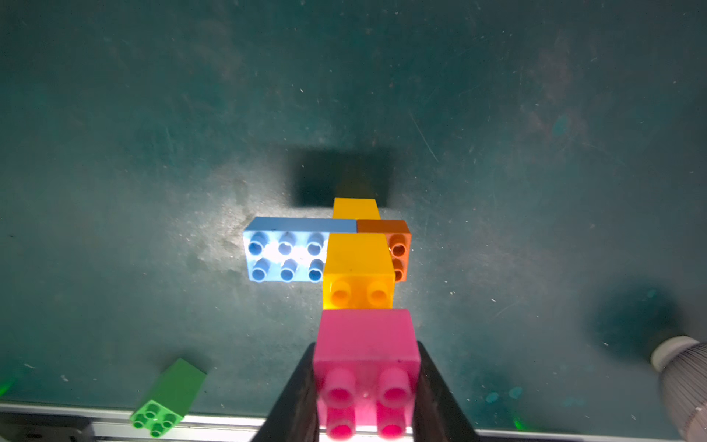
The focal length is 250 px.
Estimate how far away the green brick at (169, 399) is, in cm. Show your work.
Physical span ≈ 4.0 cm
Edges: (151, 386), (188, 412)
Span in the image = √((188 − 151)² + (412 − 386)²) = 45 px
Depth = focal length × physical span ÷ span in the image = 250 × 4.0 ÷ 45 = 22.2 cm
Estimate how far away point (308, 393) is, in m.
0.070
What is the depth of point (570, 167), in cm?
19.9
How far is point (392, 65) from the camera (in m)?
0.166
